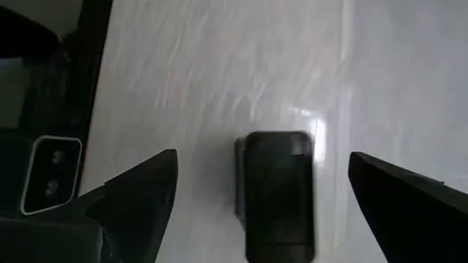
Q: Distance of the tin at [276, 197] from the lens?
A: 0.117 meters
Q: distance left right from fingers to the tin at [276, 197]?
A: right by 0.006 meters
